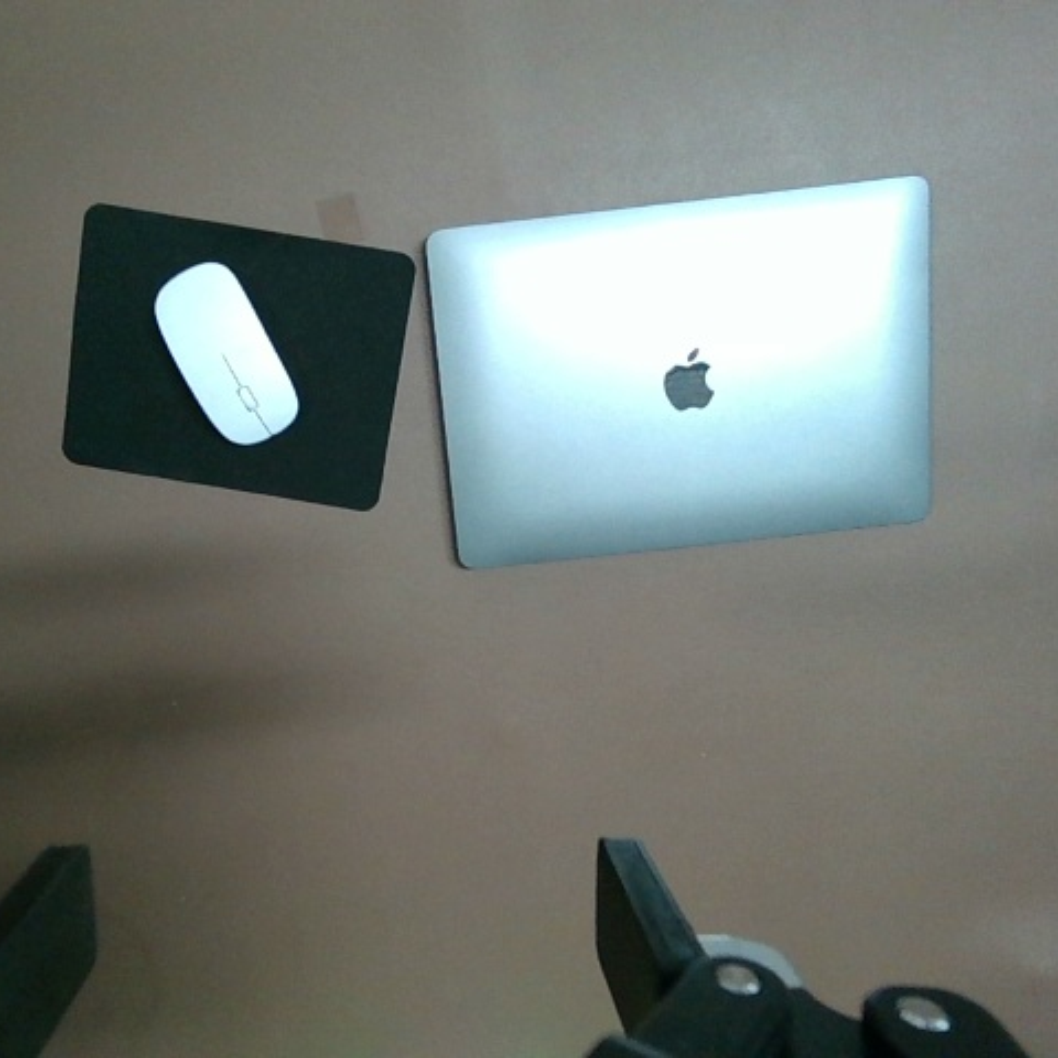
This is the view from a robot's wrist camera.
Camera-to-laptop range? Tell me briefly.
The camera is separated from the laptop by 53.0 cm.

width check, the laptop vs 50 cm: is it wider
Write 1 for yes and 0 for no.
0

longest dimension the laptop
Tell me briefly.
The estimated length of the laptop is 30.4 cm.

